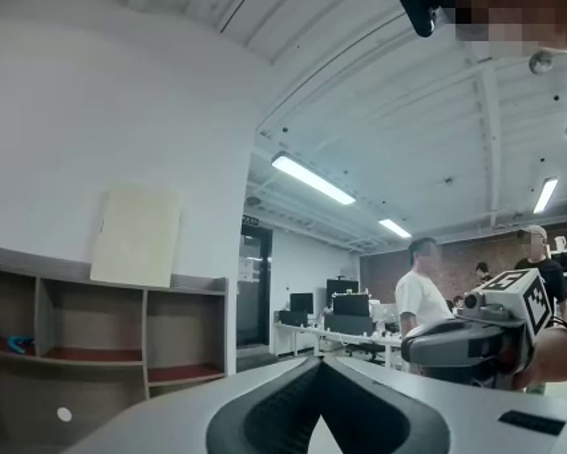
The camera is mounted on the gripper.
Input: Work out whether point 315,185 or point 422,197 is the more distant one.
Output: From the camera's viewpoint, the farther of point 315,185 and point 422,197 is point 422,197.
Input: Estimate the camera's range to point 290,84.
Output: The camera sees point 290,84 at a depth of 5.1 ft.
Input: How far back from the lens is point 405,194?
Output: Measured from the camera, point 405,194 is 9.6 ft away.
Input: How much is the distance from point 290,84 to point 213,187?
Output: A string stretched from point 290,84 to point 213,187 would measure 4.2 ft.
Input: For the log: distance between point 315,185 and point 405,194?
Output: The real-world distance between point 315,185 and point 405,194 is approximately 6.0 ft.
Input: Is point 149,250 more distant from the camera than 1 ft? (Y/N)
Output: Y
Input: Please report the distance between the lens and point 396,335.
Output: The distance from the camera to point 396,335 comes out to 6.2 ft.
